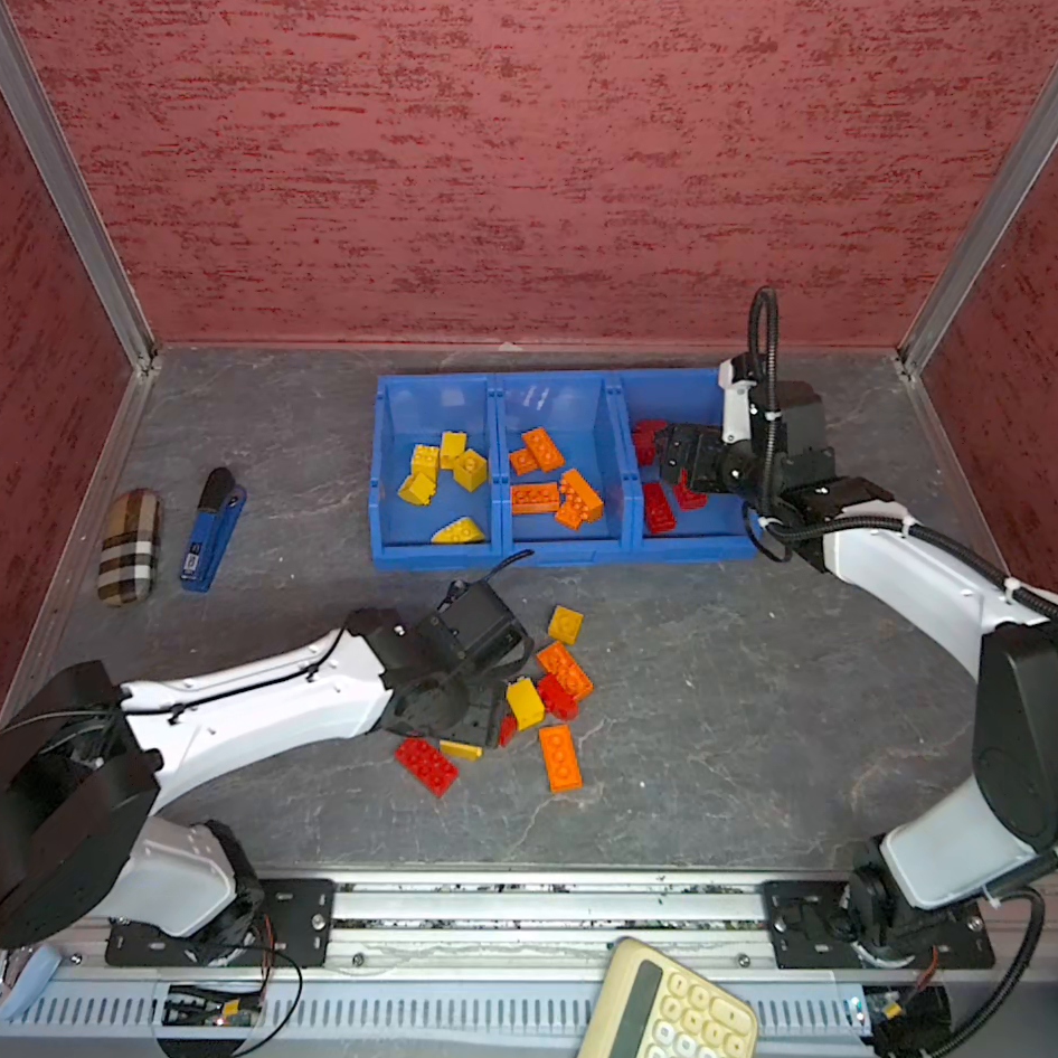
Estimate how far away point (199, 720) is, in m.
0.476
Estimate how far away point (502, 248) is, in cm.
112.1
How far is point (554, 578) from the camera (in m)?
0.996
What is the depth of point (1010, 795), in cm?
48.6
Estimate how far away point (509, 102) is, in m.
0.953
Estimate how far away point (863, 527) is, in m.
0.622
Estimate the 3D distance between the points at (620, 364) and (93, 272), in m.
0.776
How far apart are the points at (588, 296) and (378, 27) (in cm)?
47.5
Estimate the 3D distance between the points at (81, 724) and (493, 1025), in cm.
49.1
